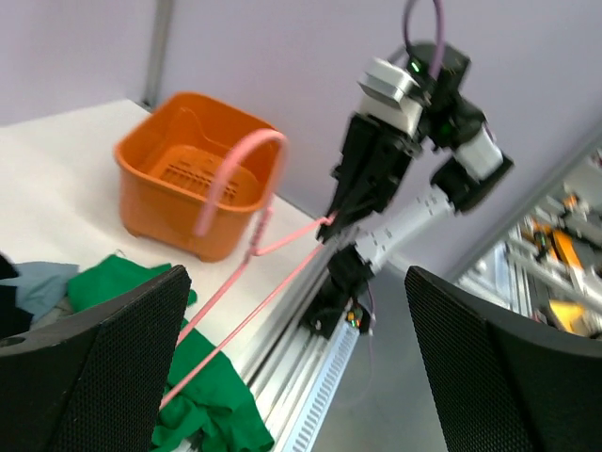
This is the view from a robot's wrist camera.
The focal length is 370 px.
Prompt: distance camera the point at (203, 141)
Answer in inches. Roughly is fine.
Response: 37 in from the camera.

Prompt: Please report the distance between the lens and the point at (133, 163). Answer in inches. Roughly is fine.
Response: Close to 28 in.

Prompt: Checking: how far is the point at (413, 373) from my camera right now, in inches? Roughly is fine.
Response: 29 in.

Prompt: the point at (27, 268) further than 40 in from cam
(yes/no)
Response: No.

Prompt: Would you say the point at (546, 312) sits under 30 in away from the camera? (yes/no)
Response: No.

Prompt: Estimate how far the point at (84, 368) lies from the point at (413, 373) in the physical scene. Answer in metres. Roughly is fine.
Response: Around 0.76 m, point to point.

